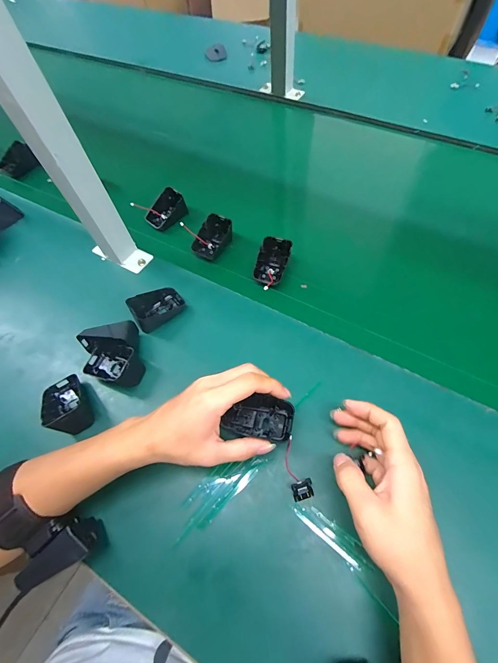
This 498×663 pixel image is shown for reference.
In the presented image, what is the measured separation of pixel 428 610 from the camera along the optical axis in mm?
201

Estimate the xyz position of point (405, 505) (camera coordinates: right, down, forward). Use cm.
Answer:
(11.6, 12.8, 22.7)

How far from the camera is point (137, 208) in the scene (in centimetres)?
55.6

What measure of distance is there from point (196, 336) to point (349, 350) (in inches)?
8.26

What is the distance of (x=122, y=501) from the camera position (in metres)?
0.340

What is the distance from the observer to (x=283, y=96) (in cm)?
73.5

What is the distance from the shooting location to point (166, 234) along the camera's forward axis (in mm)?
562

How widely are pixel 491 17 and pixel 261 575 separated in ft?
5.117

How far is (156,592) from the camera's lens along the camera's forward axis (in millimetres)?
289

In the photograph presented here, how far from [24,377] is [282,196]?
0.590 metres

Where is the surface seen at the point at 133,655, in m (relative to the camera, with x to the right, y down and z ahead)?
(-0.124, 0.355, 0.348)

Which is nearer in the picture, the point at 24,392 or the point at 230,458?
the point at 230,458

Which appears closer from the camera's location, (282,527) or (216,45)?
(282,527)

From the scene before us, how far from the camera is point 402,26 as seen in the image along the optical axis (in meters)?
1.020

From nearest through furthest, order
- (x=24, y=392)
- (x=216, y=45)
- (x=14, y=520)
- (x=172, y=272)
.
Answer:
(x=14, y=520) < (x=24, y=392) < (x=172, y=272) < (x=216, y=45)

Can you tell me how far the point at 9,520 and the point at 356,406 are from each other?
32.4 centimetres

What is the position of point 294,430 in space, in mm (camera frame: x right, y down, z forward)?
(54, 114, 359)

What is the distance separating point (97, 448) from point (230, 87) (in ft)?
2.837

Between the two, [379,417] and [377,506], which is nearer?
[377,506]

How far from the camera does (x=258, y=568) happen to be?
0.969 ft

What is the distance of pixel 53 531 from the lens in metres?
0.296

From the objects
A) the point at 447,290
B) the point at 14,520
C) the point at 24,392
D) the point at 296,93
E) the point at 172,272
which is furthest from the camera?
the point at 296,93

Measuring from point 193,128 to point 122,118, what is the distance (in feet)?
0.624
